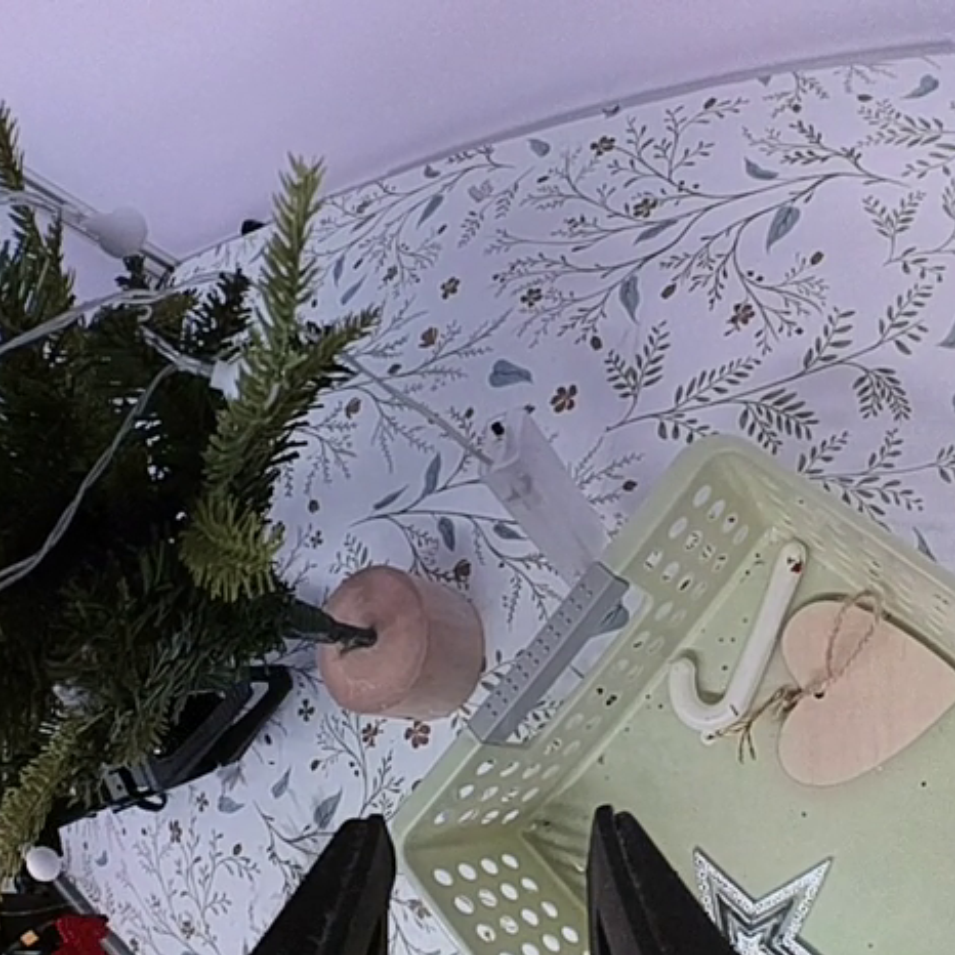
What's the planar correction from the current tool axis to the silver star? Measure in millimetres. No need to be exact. right by 116, down by 175
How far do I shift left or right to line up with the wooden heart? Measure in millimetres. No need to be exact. right by 161
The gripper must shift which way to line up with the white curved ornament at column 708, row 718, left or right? right
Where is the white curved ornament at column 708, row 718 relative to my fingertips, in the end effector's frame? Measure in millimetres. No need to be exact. right by 96, down by 116, forward by 142
